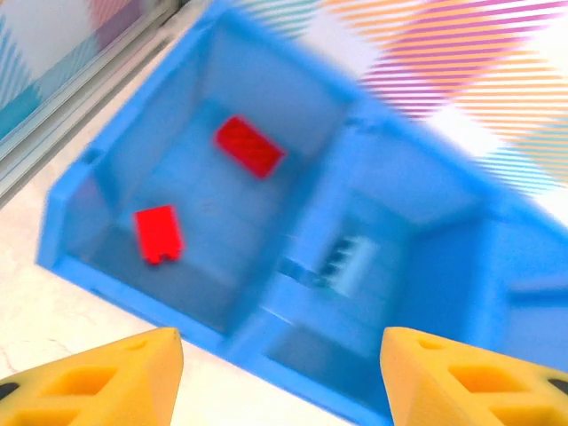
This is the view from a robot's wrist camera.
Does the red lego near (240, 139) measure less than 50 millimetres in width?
Yes
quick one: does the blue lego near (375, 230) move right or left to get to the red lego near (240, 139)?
Left
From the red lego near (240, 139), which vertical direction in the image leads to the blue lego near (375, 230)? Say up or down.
Down
